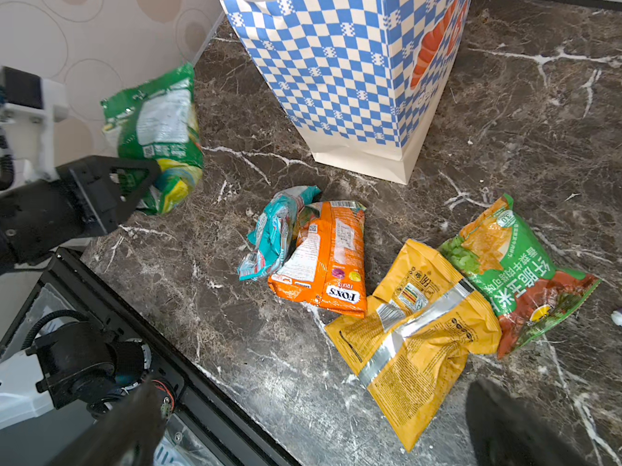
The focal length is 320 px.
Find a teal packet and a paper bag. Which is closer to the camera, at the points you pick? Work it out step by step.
Teal packet: at (273, 235), depth ≈ 39.7 cm
Paper bag: at (352, 56), depth ≈ 27.4 cm
Comparison: 27.4 < 39.7
Closer to the camera: paper bag
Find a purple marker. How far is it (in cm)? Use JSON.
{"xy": [619, 316], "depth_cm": 33.8}
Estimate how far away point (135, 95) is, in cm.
37.9
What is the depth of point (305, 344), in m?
0.444
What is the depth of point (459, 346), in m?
0.340
